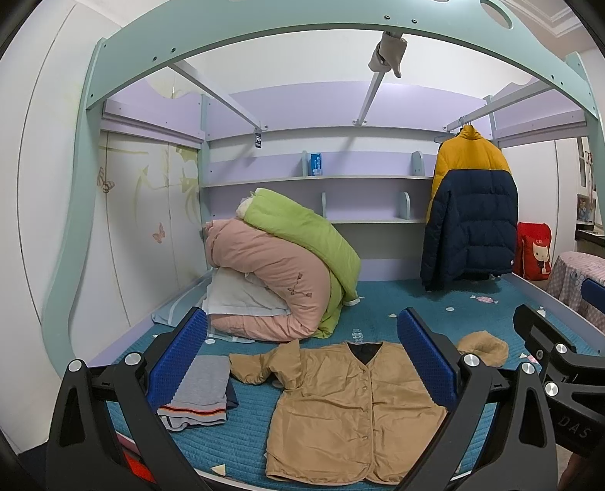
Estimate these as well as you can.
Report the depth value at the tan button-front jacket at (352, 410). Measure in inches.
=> about 19.5 inches
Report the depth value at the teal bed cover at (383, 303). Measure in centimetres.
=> about 111.9 centimetres
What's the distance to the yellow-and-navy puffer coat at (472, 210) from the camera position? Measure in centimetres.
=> about 92.6 centimetres
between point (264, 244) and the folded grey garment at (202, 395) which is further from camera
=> point (264, 244)
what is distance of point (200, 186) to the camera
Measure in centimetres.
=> about 133.9 centimetres
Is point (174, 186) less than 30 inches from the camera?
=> no
